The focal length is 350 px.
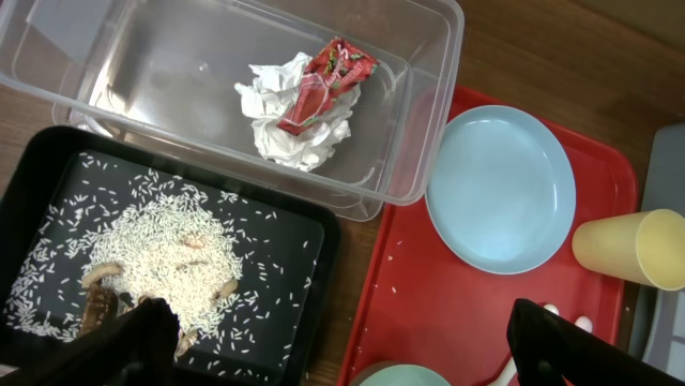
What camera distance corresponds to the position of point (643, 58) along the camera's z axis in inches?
18.50

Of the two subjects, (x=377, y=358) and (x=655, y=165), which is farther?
(x=655, y=165)

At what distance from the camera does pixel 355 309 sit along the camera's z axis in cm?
34.7

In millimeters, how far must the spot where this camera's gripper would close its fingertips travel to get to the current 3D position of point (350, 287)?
261

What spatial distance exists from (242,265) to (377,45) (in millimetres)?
267

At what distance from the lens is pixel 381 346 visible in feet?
1.138

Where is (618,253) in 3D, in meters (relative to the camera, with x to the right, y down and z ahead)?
(0.275, 0.060, 0.344)

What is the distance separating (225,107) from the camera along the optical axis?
345 millimetres

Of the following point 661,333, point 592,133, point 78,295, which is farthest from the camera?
point 592,133

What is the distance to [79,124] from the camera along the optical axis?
1.042 feet

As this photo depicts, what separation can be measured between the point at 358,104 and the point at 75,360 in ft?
1.117

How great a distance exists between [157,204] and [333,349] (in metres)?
0.216

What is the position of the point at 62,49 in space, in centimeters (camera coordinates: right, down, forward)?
(-23.1, -11.8, 28.3)

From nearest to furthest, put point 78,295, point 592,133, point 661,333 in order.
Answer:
point 78,295
point 661,333
point 592,133

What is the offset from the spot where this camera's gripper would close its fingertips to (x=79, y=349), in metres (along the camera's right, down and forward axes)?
(-0.049, -0.004, -0.030)

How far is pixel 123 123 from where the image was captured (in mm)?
257

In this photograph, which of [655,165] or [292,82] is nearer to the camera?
[292,82]

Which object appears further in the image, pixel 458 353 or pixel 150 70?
pixel 458 353

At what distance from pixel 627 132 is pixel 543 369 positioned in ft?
1.653

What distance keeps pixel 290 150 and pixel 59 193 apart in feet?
0.689

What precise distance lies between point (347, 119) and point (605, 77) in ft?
1.177

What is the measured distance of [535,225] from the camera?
395 mm

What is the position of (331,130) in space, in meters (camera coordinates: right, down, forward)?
(-0.011, -0.058, 0.315)

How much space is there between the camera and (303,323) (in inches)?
12.93

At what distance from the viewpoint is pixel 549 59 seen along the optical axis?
43.8 cm

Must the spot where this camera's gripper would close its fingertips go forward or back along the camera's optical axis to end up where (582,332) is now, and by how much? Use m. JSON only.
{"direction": "back", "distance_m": 0.024}

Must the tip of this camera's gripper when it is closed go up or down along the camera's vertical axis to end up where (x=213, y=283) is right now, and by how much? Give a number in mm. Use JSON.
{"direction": "down", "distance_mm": 49}
